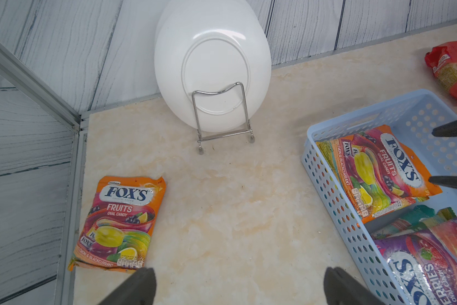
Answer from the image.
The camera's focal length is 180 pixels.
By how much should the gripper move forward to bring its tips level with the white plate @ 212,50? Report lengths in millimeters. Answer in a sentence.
Looking down the gripper's axis, the fingertips are behind the white plate @ 212,50 by 261 millimeters.
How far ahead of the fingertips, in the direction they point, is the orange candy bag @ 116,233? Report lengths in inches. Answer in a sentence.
Counting only the direction the gripper points, the orange candy bag @ 116,233 is ahead of the jaw tips by 6.6 inches.
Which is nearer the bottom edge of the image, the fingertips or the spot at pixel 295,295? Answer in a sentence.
The spot at pixel 295,295 is nearer the bottom of the image than the fingertips.
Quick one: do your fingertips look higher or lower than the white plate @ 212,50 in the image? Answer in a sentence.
The fingertips are lower in the image.
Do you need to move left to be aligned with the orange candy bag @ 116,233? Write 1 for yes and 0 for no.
1
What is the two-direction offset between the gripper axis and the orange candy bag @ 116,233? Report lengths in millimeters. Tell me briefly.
Shift 197 millimeters to the left and 143 millimeters down.
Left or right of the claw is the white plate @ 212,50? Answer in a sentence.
Relative to the end effector, the white plate @ 212,50 falls on the left.
